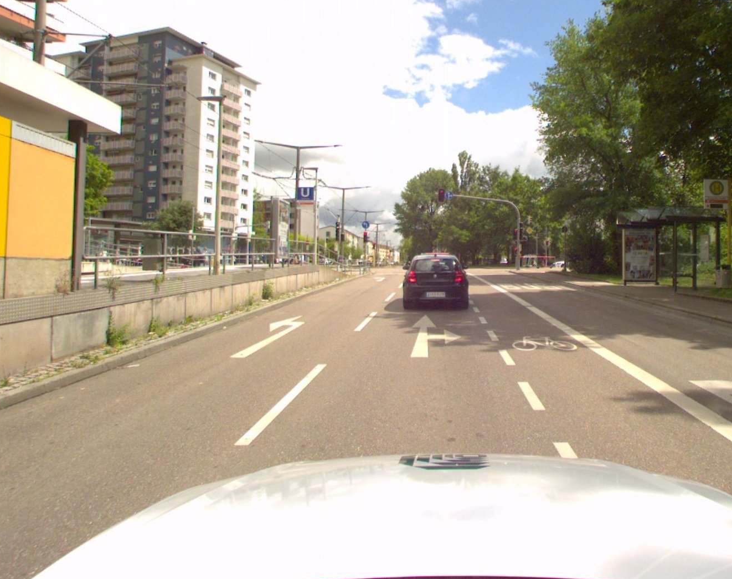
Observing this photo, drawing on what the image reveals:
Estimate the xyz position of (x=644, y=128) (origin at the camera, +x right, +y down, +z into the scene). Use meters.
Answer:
(8.26, -4.66, 14.62)

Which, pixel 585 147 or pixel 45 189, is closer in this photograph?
pixel 45 189

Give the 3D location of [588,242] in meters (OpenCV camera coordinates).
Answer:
(13.39, -2.71, 30.41)

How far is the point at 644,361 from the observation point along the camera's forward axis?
6.91 meters

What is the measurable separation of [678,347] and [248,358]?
21.1 ft

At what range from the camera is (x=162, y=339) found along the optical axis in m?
9.27

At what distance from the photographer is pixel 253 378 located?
22.4 ft

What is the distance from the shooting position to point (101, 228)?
329 inches

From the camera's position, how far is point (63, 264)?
7638 millimetres

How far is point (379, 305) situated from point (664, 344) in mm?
8266

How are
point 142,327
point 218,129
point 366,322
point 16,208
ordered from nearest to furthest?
point 16,208, point 142,327, point 366,322, point 218,129

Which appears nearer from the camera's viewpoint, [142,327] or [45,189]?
[45,189]

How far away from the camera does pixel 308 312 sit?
45.7ft

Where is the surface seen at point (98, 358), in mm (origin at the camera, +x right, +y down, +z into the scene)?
(-3442, 870, 7711)

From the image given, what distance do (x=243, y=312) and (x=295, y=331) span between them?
2.93m

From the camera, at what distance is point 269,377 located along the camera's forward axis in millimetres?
6807

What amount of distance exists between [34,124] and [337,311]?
7531mm

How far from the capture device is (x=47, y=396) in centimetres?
639

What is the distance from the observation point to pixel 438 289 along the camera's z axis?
43.4 feet

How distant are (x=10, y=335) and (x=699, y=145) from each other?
20.9 metres

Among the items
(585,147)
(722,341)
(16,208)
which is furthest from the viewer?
(585,147)

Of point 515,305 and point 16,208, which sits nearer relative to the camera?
point 16,208

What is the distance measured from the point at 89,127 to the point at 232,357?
385cm
